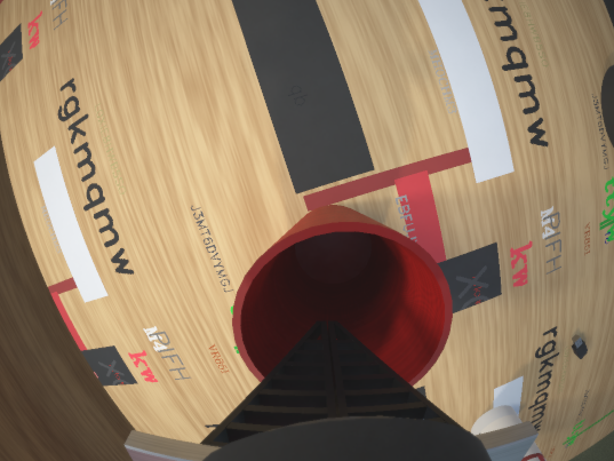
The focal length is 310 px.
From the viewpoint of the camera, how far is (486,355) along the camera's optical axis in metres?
0.222

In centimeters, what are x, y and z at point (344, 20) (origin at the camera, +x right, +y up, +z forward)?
(2.4, 13.3, 16.8)

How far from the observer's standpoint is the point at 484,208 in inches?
7.61

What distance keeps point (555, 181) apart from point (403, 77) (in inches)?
5.57

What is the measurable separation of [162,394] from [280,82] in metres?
0.279

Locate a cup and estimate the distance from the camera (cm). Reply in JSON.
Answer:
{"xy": [344, 293], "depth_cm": 19.3}

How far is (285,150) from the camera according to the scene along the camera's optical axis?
19.0 centimetres

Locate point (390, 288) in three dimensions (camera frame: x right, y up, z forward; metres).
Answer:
(0.044, -0.030, 0.159)

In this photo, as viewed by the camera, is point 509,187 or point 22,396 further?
point 22,396

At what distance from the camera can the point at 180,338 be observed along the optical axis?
0.747 feet

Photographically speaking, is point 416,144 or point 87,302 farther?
point 87,302

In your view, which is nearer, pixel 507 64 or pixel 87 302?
pixel 507 64

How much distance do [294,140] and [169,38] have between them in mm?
116

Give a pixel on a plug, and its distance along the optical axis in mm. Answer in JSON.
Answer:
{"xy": [579, 347], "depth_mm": 210}

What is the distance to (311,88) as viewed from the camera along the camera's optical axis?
0.180 meters

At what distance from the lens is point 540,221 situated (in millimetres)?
193

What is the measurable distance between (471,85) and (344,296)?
0.533ft

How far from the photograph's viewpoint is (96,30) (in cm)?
17.0

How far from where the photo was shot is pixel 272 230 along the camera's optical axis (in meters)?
0.203
